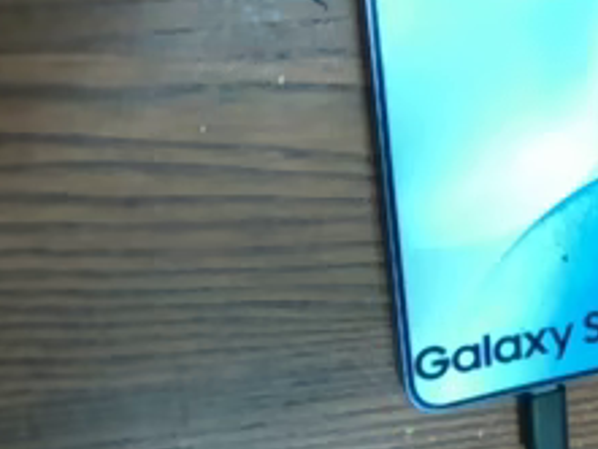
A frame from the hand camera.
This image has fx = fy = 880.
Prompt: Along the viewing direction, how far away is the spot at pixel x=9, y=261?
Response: 7.8 in.

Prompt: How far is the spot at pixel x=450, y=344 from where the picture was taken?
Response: 8.4 in.

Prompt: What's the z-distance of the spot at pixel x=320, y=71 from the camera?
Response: 7.8 in.

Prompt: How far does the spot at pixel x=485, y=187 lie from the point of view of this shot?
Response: 8.0 in.

